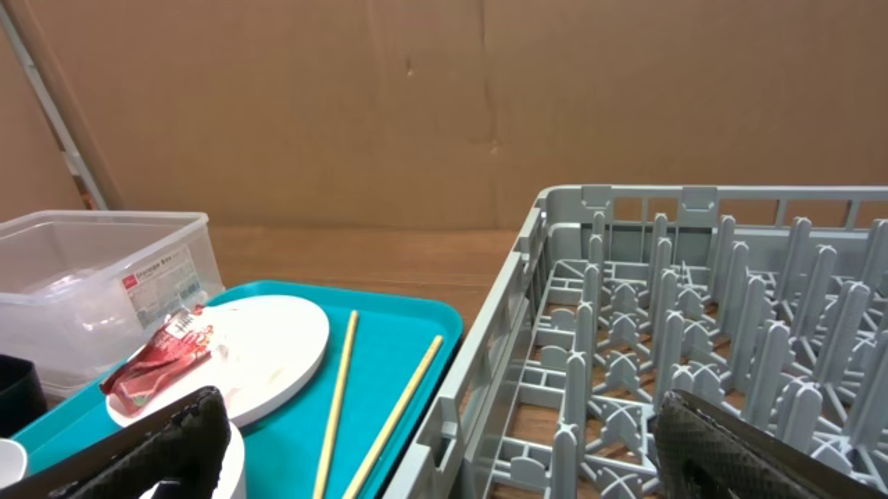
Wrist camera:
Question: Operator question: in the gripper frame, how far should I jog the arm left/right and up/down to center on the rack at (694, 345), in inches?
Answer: 7.7 inches to the right, 5.6 inches down.

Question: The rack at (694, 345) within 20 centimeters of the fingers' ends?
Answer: No.

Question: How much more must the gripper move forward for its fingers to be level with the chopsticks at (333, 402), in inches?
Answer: 7.8 inches.

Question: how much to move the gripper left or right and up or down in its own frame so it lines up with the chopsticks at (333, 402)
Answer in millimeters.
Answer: 85 millimeters to the left, 186 millimeters down.

